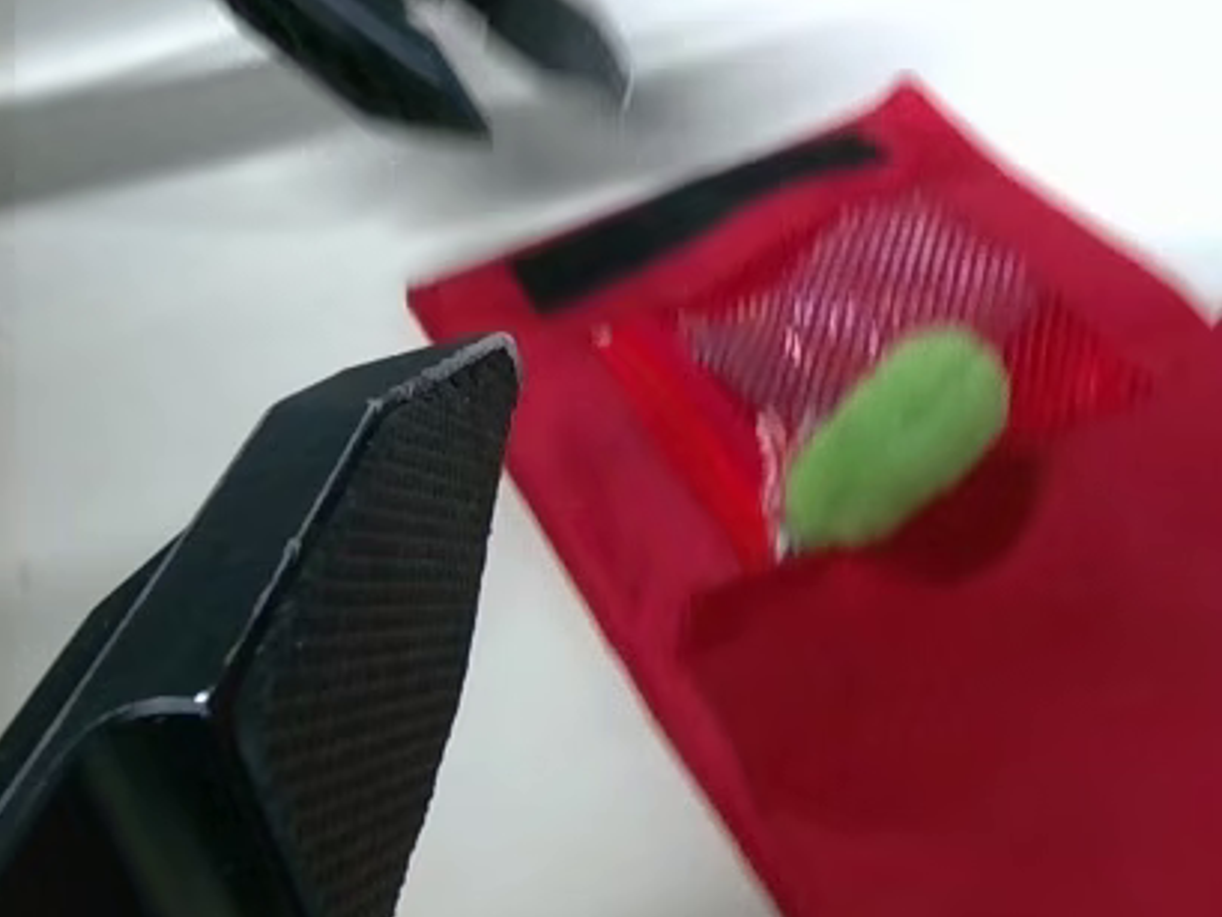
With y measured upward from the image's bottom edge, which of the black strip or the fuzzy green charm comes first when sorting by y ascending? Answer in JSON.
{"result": "the fuzzy green charm"}
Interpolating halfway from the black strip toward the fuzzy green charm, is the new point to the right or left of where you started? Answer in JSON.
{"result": "right"}
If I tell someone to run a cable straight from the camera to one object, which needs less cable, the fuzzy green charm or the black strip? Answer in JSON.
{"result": "the fuzzy green charm"}
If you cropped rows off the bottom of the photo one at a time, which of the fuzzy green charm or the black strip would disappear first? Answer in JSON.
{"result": "the fuzzy green charm"}
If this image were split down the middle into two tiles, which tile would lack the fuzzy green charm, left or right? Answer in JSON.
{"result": "left"}
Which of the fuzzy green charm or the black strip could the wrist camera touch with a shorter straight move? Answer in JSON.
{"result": "the fuzzy green charm"}
